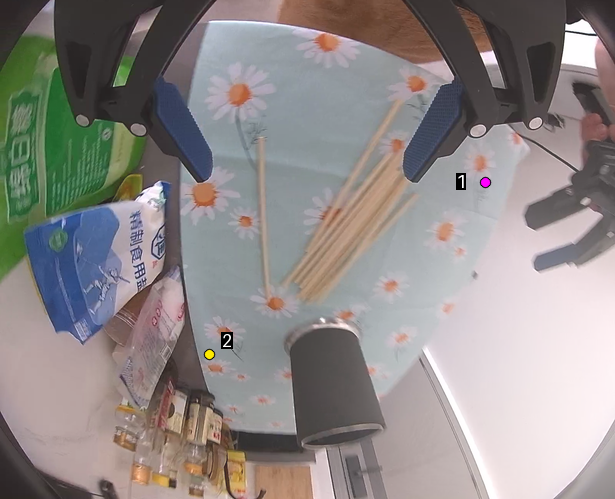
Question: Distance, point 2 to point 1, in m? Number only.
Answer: 0.482

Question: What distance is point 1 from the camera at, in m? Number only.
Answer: 0.237

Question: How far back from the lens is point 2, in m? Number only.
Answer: 0.333

